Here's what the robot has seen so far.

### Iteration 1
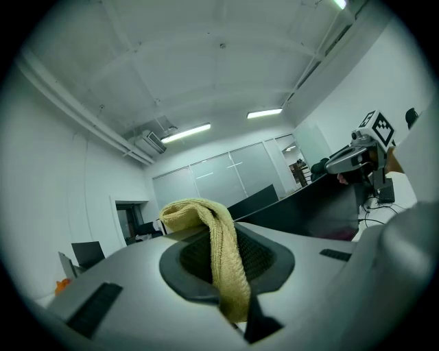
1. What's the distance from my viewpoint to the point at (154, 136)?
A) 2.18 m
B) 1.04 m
A) 2.18 m
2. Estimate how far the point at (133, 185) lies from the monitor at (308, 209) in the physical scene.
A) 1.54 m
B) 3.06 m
B) 3.06 m

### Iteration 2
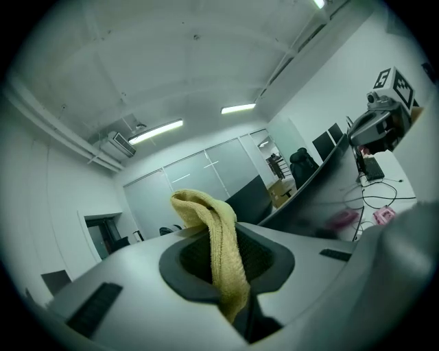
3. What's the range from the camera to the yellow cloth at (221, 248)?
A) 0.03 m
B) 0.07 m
B) 0.07 m
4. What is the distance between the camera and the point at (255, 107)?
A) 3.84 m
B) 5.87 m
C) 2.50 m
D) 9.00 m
A) 3.84 m
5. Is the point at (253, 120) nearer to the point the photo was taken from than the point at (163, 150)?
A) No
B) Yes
A) No

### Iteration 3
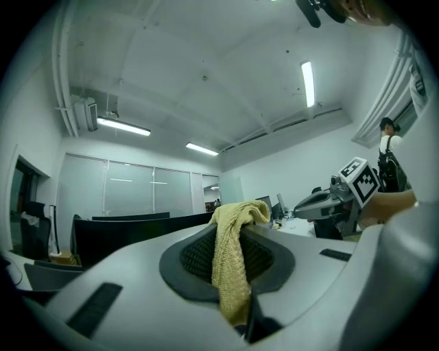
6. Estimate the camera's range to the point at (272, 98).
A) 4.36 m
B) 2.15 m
B) 2.15 m
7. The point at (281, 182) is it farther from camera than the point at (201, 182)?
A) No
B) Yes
A) No
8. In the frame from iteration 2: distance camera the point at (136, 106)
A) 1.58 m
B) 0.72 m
A) 1.58 m
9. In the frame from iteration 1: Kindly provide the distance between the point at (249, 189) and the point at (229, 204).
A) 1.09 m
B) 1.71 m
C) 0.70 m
C) 0.70 m
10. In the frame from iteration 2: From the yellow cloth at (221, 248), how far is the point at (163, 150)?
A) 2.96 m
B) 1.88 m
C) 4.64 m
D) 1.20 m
A) 2.96 m
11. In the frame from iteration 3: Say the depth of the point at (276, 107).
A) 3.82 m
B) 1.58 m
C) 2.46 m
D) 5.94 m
C) 2.46 m
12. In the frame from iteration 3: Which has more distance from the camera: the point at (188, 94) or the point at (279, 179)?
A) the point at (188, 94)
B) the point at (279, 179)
B) the point at (279, 179)
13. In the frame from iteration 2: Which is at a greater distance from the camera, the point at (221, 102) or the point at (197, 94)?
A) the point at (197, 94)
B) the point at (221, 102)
B) the point at (221, 102)
